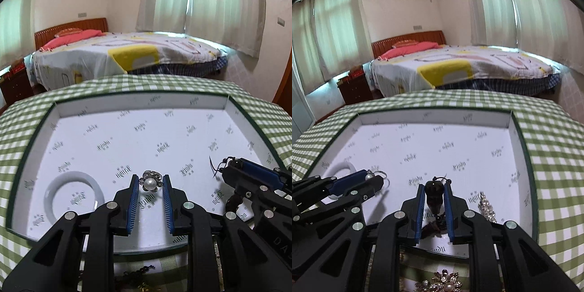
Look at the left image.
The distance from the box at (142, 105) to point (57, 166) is 16.1 cm.
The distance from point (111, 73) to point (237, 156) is 39.3 cm.
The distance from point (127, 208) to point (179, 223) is 3.2 cm.
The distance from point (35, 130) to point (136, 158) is 14.7 cm.
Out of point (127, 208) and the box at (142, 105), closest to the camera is point (127, 208).
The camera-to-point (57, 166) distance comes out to 14.8 cm.
